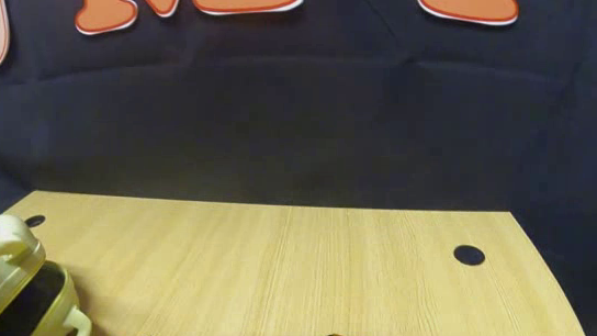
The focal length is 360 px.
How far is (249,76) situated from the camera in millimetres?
474

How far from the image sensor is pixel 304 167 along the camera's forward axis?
0.559 m

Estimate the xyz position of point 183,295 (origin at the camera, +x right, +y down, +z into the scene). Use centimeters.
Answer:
(-14.4, 18.7, 41.0)

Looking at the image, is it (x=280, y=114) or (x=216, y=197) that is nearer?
(x=280, y=114)

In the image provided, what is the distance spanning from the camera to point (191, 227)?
1.807 ft

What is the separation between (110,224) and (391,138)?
0.498 m

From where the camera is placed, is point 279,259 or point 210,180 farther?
point 210,180

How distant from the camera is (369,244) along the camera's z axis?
51.7 cm

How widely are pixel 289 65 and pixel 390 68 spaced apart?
0.136 metres

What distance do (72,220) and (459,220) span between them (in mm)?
709

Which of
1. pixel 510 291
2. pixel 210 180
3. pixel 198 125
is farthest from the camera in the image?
pixel 210 180

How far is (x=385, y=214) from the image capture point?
58.8 cm

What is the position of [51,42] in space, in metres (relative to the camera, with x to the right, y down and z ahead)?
(-0.395, -0.251, 0.446)

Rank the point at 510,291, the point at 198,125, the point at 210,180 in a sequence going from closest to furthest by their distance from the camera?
the point at 510,291
the point at 198,125
the point at 210,180

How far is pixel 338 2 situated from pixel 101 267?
53.8 cm

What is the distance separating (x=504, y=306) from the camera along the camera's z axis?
1.249 ft

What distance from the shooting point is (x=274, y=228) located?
55.5 cm

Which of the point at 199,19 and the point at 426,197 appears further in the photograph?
the point at 426,197

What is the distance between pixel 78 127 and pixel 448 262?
0.665 meters

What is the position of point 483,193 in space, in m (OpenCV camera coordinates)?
(0.325, 0.044, 0.554)

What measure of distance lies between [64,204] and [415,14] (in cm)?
73.8

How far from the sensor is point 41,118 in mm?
529

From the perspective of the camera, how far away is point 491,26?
394 mm
